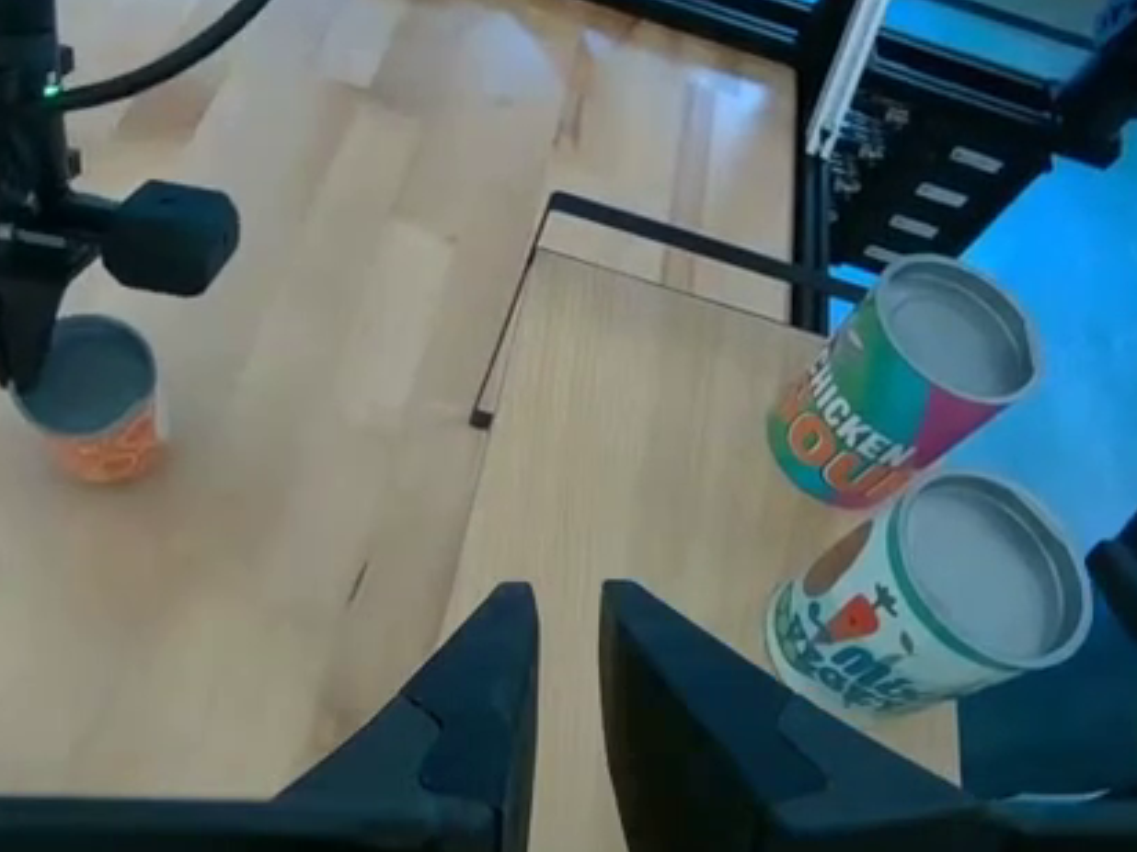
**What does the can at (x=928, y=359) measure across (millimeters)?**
56 millimeters

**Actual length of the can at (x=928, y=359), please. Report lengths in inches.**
4.1 inches

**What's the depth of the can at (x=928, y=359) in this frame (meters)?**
0.309 meters

